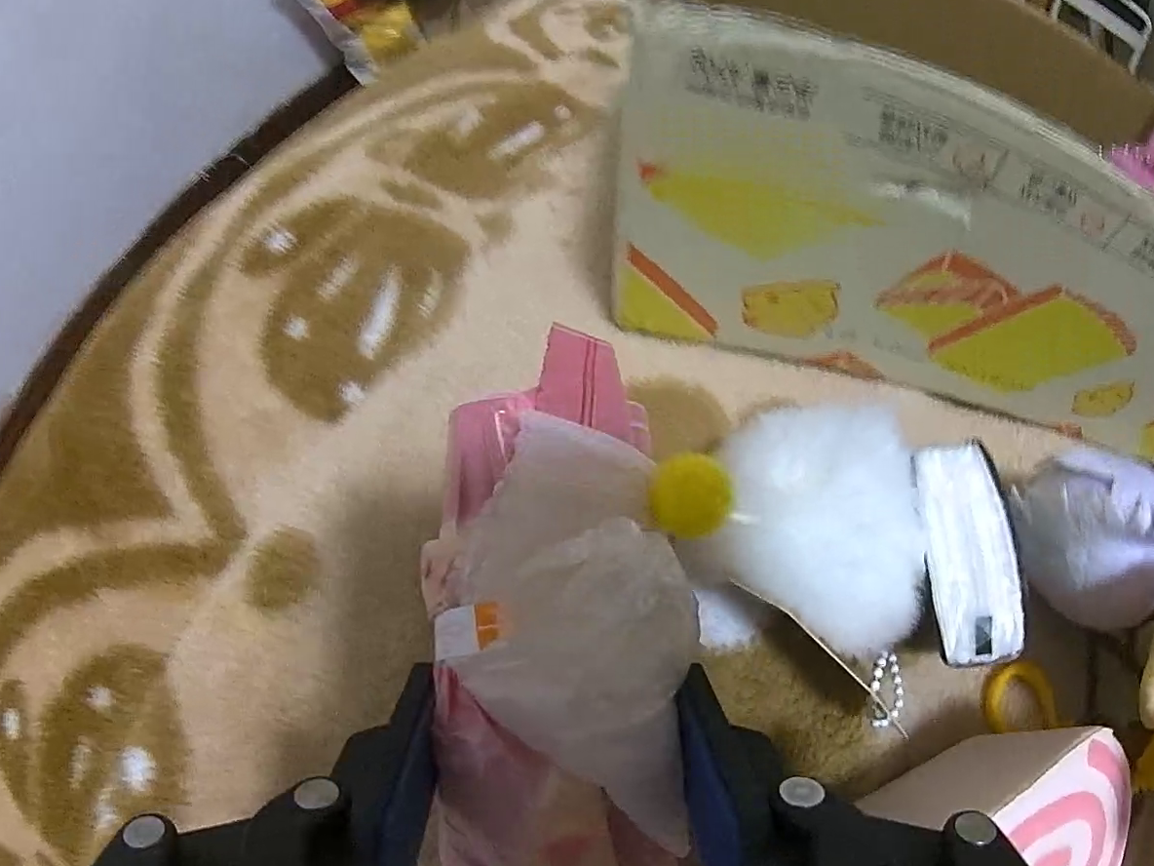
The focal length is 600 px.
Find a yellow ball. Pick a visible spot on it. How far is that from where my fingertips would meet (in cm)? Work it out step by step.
Where the fingertips would meet: at (557, 681), depth: about 13.1 cm
Yellow ball: at (693, 492), depth: about 11.1 cm
Ahead = object depth - fingertip depth = 11.1 - 13.1 = -2.0 cm
Right of the fingertips: about 2.6 cm
Down from the fingertips: about -4.1 cm
Distance = sqrt(ahead^2 + right^2 + down^2) = sqrt((-2.0)^2 + 2.6^2 + (-4.1)^2) = 5.3 cm
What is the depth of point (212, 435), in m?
0.182
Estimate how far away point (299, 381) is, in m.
0.188
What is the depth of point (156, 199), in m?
0.745
